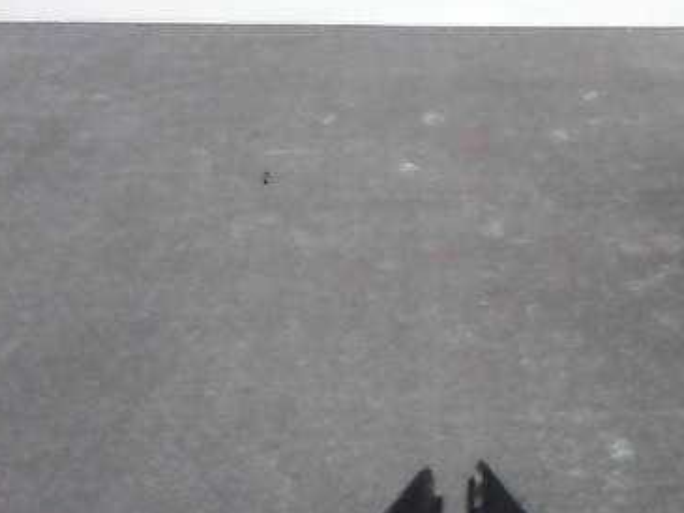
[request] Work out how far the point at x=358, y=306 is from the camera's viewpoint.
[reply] About 36.3 cm from the camera.
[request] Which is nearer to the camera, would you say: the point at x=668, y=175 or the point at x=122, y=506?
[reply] The point at x=122, y=506 is closer.
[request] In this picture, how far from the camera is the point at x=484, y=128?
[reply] Somewhere near 52.3 cm.
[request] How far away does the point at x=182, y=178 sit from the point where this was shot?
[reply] It's roughly 47.3 cm from the lens.
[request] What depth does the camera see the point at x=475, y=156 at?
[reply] Estimated at 48.7 cm.
